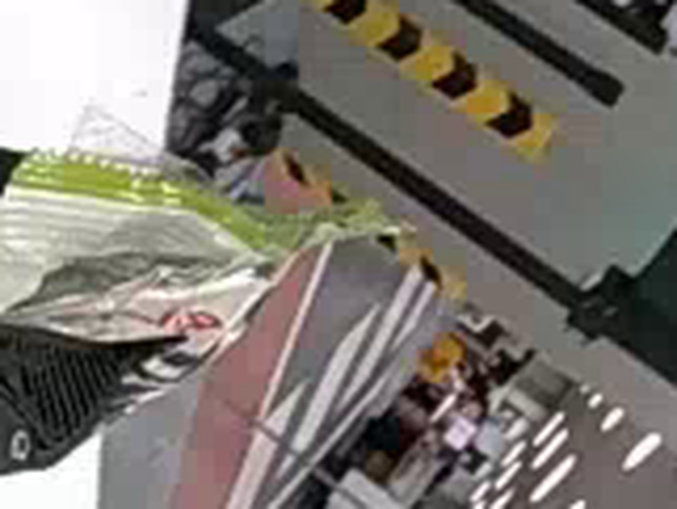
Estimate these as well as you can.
Compute the depth of the surface at (527,182) in camera coordinates. In m, please. Round it. Number only.
=> 2.5
Is the camera closer to the surface at (300,393) than to the surface at (321,52)? (yes/no)
=> no
How far are the surface at (527,182) and the surface at (658,195) from each other (m)? Round it. Number only.
=> 0.4
The surface at (397,199) is how far from the surface at (300,393) (m)? Round it. Number only.
=> 3.5
Distance, the surface at (422,94) to the surface at (330,48) (m)? Round it. Number only.
=> 0.3
What's the distance to the surface at (658,195) from the camera position (m)? Round it. Number only.
=> 2.4
Tell me the distance from the viewpoint to the surface at (422,94). In m, please. Round it. Number only.
=> 2.6
